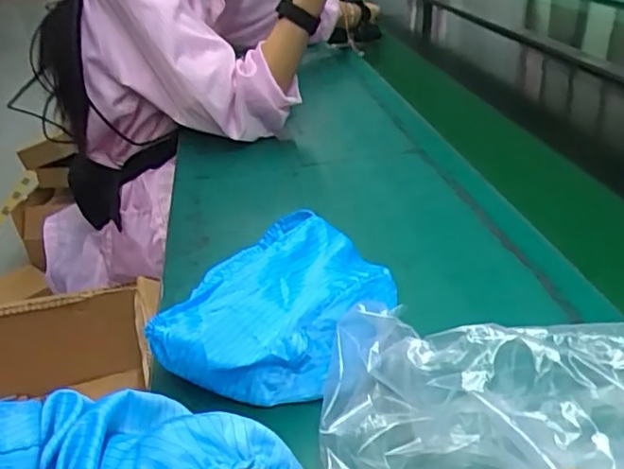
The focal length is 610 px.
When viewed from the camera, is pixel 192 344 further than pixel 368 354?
Yes

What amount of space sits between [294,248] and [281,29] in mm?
490

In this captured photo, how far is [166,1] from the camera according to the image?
875mm

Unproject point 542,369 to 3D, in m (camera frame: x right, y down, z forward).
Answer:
(0.120, 0.070, 0.315)

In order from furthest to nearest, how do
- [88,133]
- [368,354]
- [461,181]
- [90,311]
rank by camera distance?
[88,133] > [90,311] > [461,181] > [368,354]

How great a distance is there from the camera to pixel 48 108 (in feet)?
3.969

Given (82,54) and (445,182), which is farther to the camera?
(82,54)

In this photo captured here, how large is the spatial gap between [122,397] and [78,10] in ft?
2.409

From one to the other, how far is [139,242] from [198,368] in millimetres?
665

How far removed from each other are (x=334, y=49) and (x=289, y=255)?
1.066 m

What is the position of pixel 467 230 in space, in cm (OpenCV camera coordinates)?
(17.1, -0.5, 66.6)

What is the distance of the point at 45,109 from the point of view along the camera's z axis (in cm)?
121.1

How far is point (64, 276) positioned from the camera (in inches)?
46.66

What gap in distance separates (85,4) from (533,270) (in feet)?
2.401

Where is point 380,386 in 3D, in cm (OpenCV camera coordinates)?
(4.4, 9.8, 39.1)

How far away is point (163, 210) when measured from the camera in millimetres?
1090

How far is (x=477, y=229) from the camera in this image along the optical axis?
65.5cm

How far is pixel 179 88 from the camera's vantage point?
0.883 m

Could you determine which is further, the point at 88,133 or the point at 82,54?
the point at 88,133

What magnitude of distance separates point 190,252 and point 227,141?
34.7 cm

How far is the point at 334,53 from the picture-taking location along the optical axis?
4.799 feet

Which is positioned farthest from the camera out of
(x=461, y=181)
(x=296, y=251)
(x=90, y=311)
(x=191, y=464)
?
(x=90, y=311)

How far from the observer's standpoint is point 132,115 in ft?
3.303
